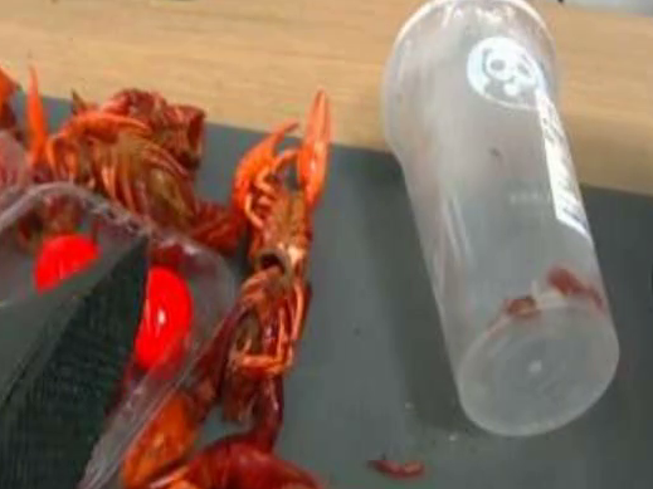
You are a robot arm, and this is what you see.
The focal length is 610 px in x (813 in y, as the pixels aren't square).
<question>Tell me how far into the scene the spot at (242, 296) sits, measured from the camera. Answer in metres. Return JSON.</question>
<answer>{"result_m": 0.242}</answer>
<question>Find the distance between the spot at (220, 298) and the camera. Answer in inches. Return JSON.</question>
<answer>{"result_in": 9.4}</answer>
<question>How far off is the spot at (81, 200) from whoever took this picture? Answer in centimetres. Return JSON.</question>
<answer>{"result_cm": 26.6}</answer>
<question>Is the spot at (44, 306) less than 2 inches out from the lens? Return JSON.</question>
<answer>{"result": false}</answer>
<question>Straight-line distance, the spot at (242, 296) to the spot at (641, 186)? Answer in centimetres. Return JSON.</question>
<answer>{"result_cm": 24.9}</answer>
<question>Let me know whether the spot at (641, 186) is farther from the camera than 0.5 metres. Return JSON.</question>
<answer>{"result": false}</answer>
